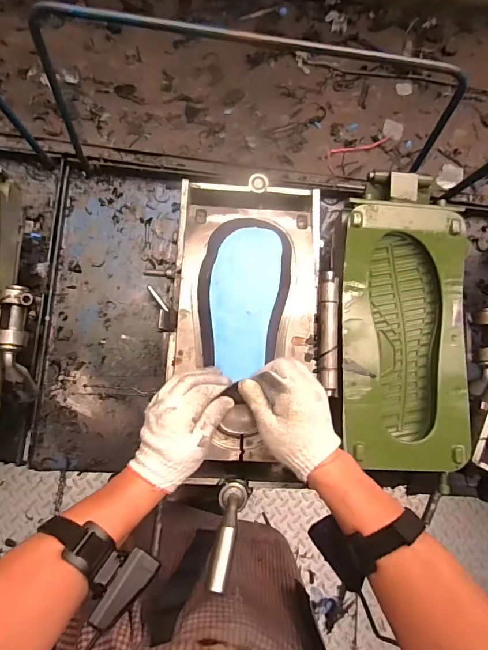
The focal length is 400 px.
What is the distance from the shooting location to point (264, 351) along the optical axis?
486mm

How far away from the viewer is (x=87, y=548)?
362 mm

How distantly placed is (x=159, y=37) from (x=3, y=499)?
4.656ft

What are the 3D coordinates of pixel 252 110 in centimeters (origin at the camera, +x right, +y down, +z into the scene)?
(1.9, -46.3, 86.3)

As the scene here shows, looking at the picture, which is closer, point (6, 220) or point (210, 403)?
point (210, 403)

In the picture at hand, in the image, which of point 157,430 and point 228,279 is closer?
point 157,430

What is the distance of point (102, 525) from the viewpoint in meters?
0.382

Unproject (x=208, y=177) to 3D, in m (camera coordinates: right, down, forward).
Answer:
(-0.063, -0.260, 0.705)

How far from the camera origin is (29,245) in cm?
67.2

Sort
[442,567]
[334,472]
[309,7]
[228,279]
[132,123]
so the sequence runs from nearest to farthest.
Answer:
[442,567] → [334,472] → [228,279] → [132,123] → [309,7]

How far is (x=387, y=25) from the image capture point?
97.0 cm

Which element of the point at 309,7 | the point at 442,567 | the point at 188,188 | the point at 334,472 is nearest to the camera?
the point at 442,567

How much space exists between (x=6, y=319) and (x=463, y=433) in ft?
1.969

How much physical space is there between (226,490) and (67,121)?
55.3 centimetres

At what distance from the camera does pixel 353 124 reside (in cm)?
87.5

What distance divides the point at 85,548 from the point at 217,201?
1.844ft

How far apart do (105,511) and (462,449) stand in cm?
44.0

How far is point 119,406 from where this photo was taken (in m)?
0.654

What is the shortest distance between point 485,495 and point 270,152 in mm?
736

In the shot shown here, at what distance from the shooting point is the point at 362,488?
1.326 ft

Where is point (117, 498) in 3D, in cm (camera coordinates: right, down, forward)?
(-12.8, 17.6, 40.5)

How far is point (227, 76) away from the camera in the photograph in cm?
89.7

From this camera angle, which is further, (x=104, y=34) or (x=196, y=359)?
(x=104, y=34)
